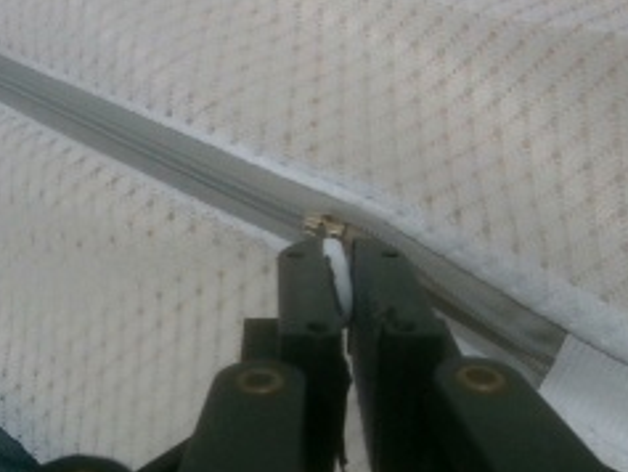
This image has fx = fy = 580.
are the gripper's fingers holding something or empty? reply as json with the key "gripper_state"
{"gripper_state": "holding something"}

Let me know the depth of the point at (x=581, y=186). [centimetres] Just the number.
12.5

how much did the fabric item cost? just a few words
can't tell from a photo

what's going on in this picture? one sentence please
a dark two-fingered gripper is holding the white pull tab of a zipper that runs across pale, dotted mesh-like fabric.

What is the range offset of the zipper at pixel (x=125, y=144) behind the point at (x=427, y=168) (centimetres)? Just the number.
3.8

